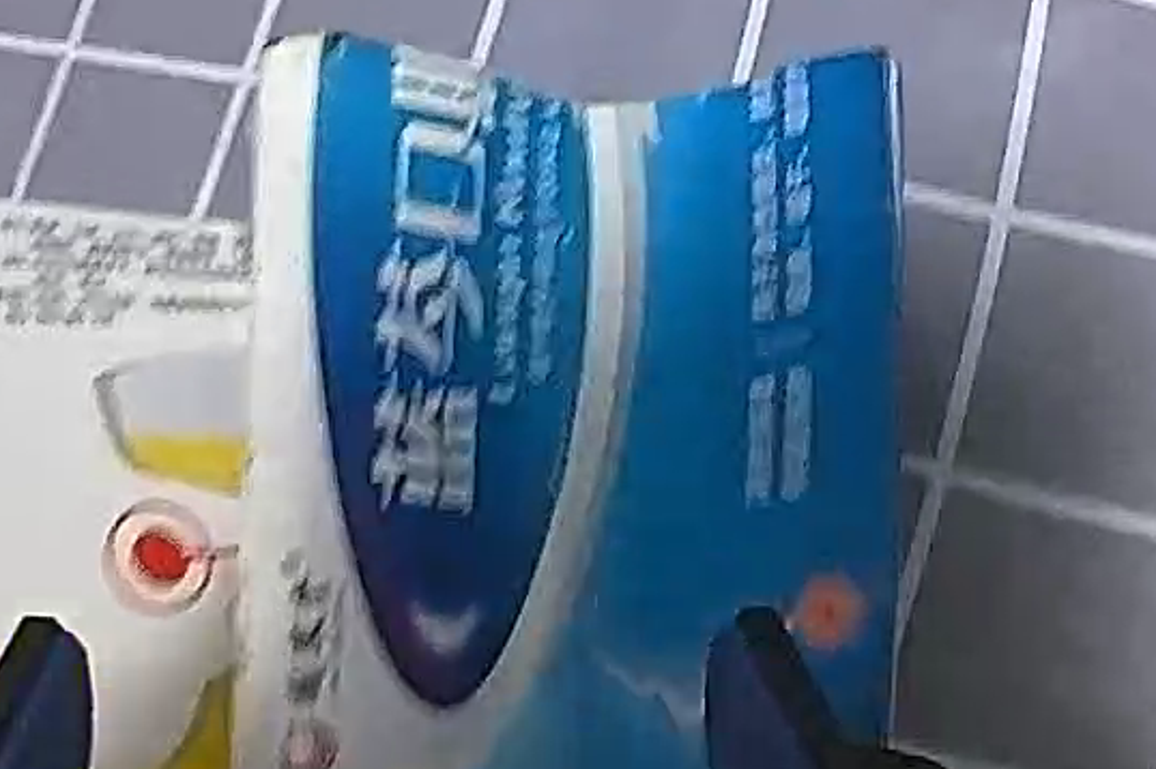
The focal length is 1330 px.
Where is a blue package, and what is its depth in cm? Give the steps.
Position in the image: (564, 361)
Opposite edges: (247, 517), (895, 548)
Span in pixels = √((895 - 247)² + (548 - 517)²) = 649 px
Real span ≈ 7.3 cm
Distance from the camera = focal length · real span / span in pixels = 1330 · 7.3 / 649 = 15.0 cm
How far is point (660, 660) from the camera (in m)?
0.151
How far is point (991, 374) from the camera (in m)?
0.152
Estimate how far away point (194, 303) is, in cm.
18.7
